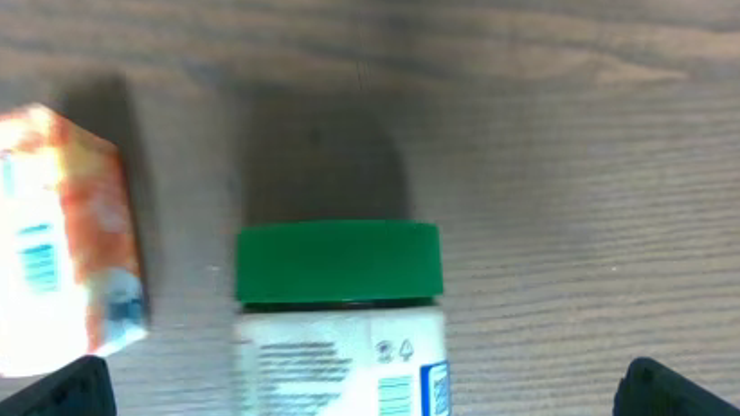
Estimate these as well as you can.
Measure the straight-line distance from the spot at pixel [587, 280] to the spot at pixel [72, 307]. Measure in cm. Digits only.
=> 18.5
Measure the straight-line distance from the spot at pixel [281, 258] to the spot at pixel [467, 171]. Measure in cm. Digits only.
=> 10.0
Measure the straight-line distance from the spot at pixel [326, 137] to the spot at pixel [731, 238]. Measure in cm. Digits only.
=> 17.3
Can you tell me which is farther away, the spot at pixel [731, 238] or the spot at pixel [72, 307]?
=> spot at pixel [731, 238]
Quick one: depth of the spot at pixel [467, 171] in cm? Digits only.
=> 23.5
